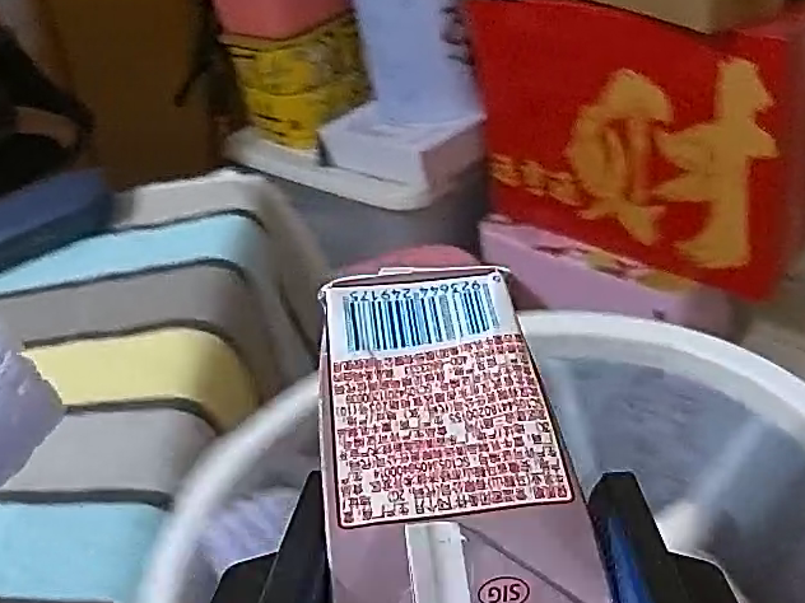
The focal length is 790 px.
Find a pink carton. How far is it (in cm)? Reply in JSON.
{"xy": [469, 582], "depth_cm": 9.3}
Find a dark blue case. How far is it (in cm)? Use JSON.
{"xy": [66, 209], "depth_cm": 41.7}
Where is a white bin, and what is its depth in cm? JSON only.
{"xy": [752, 467], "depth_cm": 27.3}
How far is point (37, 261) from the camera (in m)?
0.413
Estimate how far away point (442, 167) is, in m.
0.965
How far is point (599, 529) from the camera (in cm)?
10.5
